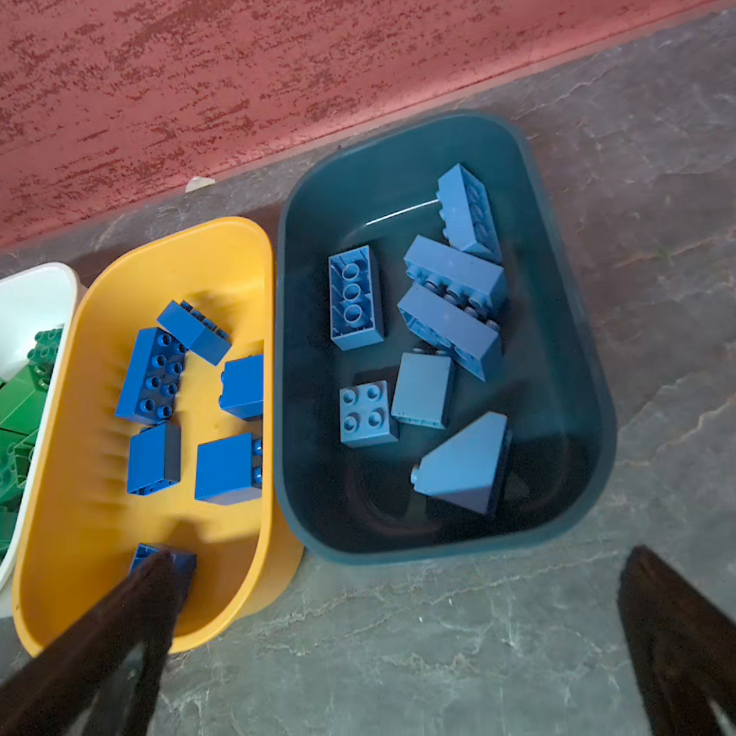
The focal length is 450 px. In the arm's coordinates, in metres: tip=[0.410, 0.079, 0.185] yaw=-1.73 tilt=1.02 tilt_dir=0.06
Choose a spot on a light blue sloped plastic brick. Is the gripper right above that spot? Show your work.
Light blue sloped plastic brick: pixel (460, 192)
Spot straight below the gripper: (497, 586)
Offset right in the picture ~ 0.008 m (as if seen from straight overhead; perspective puts the point's pixel left of the landing spot)
Offset up in the picture ~ 0.215 m
Picture right, in the arm's axes = (cos(yaw), sin(yaw)) = (cos(-1.73), sin(-1.73)) = (-0.159, -0.987)
Picture up, in the arm's axes = (-sin(yaw), cos(yaw)) = (0.987, -0.159)
Move = offset right * picture right + offset up * picture up = 0.008 * (-0.159, -0.987) + 0.215 * (0.987, -0.159) = (0.211, -0.042) m
Target = tip + move = (0.410, 0.079) + (0.211, -0.042) = (0.621, 0.037) m
Distance to move = sqrt(0.211**2 + (-0.042)**2) = 0.215 m
Lined up (within 0.02 m)? 0.215 >= 0.02, so no
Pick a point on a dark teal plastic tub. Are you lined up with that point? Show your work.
Dark teal plastic tub: pixel (357, 513)
Spot straight below the gripper: (497, 586)
Offset right in the picture ~ -0.076 m
Offset up in the picture ~ 0.036 m
Picture right, in the arm's axes = (cos(yaw), sin(yaw)) = (cos(-1.73), sin(-1.73)) = (-0.159, -0.987)
Picture up, in the arm's axes = (-sin(yaw), cos(yaw)) = (0.987, -0.159)
Move = offset right * picture right + offset up * picture up = -0.076 * (-0.159, -0.987) + 0.036 * (0.987, -0.159) = (0.048, 0.069) m
Target = tip + move = (0.410, 0.079) + (0.048, 0.069) = (0.458, 0.148) m
Distance to move = sqrt(0.048**2 + 0.069**2) = 0.084 m
Lined up (within 0.02 m)? 0.084 >= 0.02, so no
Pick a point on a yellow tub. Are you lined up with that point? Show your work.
Yellow tub: pixel (210, 265)
Spot straight below the gripper: (497, 586)
Offset right in the picture ~ -0.192 m
Offset up in the picture ~ 0.209 m
Picture right, in the arm's axes = (cos(yaw), sin(yaw)) = (cos(-1.73), sin(-1.73)) = (-0.159, -0.987)
Picture up, in the arm's axes = (-sin(yaw), cos(yaw)) = (0.987, -0.159)
Move = offset right * picture right + offset up * picture up = -0.192 * (-0.159, -0.987) + 0.209 * (0.987, -0.159) = (0.237, 0.156) m
Target = tip + move = (0.410, 0.079) + (0.237, 0.156) = (0.647, 0.235) m
Distance to move = sqrt(0.237**2 + 0.156**2) = 0.284 m
Lined up (within 0.02 m)? 0.284 >= 0.02, so no
